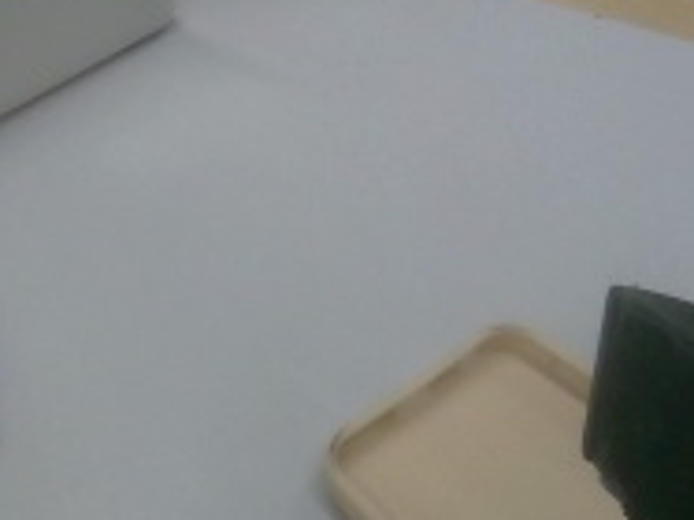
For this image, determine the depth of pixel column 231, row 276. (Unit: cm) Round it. 29 centimetres
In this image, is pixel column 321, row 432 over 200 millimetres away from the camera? Yep
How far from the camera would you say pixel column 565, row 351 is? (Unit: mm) 257 millimetres
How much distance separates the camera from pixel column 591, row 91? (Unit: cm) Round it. 37 centimetres
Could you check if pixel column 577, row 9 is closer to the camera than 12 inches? Nope
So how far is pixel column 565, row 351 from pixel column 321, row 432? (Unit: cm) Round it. 8 centimetres
